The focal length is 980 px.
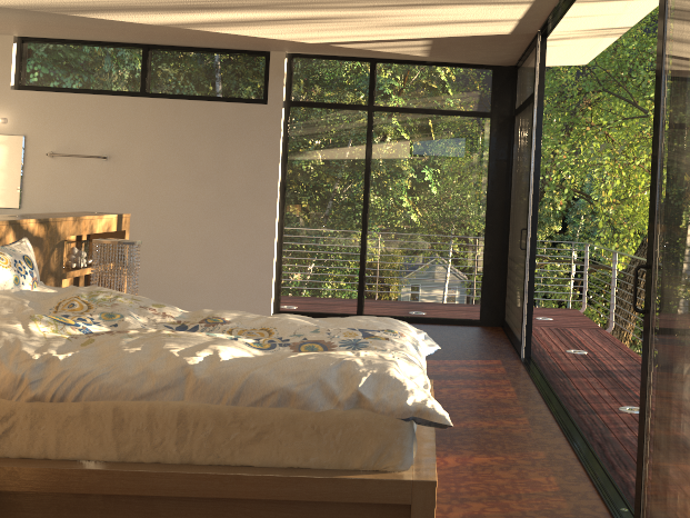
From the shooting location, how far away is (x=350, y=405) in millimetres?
3389

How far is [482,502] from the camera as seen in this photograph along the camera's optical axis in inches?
154

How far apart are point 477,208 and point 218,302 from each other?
8.39 feet

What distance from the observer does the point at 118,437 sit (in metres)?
3.43

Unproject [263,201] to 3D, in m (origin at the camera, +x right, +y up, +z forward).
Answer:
(-0.74, 0.54, 9.31)

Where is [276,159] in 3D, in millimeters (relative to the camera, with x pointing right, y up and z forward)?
(-633, 928, 9276)

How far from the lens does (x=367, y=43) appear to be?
715 cm

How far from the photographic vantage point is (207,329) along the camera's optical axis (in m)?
4.37

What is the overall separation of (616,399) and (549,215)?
39461mm

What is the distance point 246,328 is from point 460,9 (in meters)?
2.74

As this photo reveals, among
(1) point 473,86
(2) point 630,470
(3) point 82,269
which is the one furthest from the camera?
(1) point 473,86

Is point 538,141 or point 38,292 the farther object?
point 538,141

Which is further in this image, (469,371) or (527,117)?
(527,117)

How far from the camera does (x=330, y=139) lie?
9.33 m

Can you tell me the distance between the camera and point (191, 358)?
139 inches

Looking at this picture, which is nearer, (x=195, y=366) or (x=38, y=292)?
(x=195, y=366)

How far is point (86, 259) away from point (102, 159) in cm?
321

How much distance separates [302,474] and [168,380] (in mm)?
557

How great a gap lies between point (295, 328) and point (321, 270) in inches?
199

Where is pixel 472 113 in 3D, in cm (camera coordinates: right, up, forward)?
(120, 137, 920)

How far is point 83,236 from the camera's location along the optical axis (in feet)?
22.5

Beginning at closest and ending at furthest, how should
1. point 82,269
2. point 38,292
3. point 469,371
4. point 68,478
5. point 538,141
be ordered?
point 68,478, point 38,292, point 82,269, point 469,371, point 538,141

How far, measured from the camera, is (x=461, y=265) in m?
9.30
